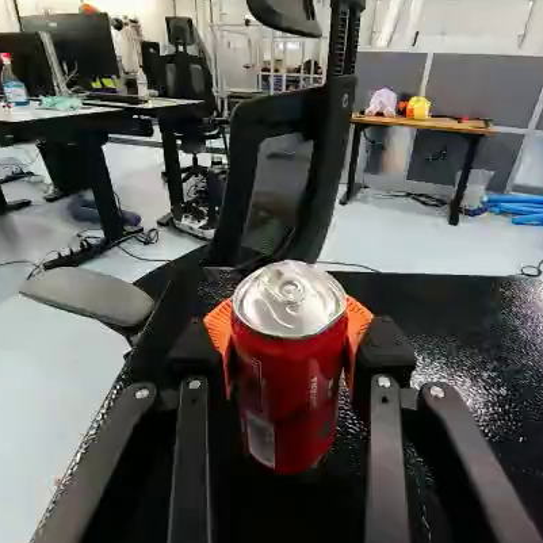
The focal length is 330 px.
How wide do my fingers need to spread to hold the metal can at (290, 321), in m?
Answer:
I'd say 0.050 m.
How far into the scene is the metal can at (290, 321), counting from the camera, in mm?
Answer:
Around 139 mm.
